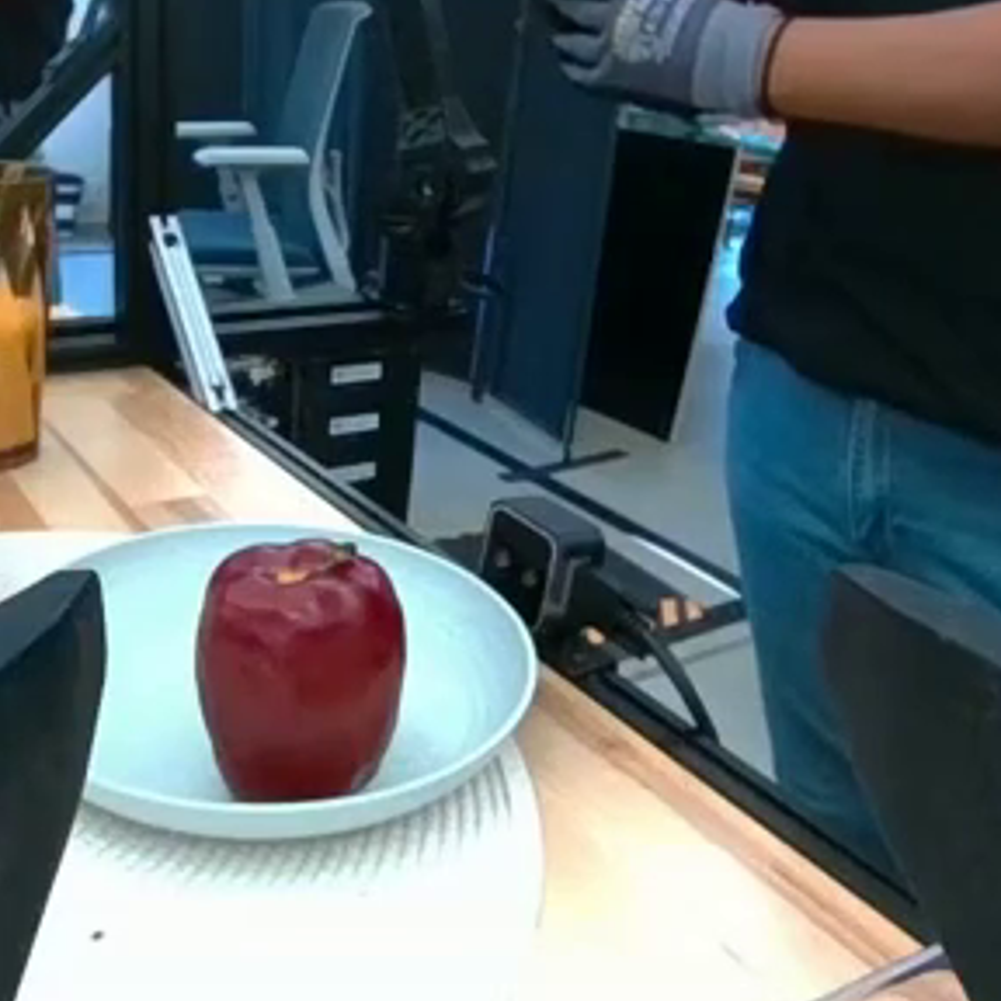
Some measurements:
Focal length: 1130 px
[request] I'm curious how wide the apple near x=300, y=627 is. Reply in plain English.
[reply] About 62 mm.
[request] Please tell me the depth of the apple near x=300, y=627 as seen from the camera. Reply in plain English.
[reply] 325 mm, roughly.
